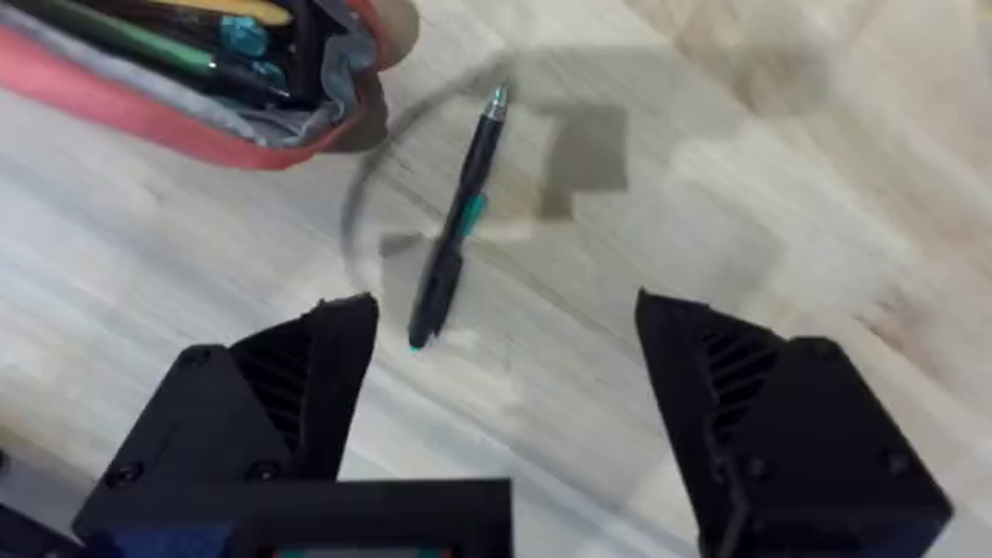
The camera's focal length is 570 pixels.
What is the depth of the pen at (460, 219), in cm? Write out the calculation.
Physical size ≈ 14.4 cm
Opposite edges: (416, 350), (506, 85)
Size in pixels = sqrt((506 - 416)^2 + (350 - 85)^2) = 280 px
Distance from the camera = focal length * physical size / size in pixels = 570 * 14.4 / 280 = 29.3 cm
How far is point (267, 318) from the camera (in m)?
0.312
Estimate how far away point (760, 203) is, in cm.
28.8
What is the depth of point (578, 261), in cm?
29.9
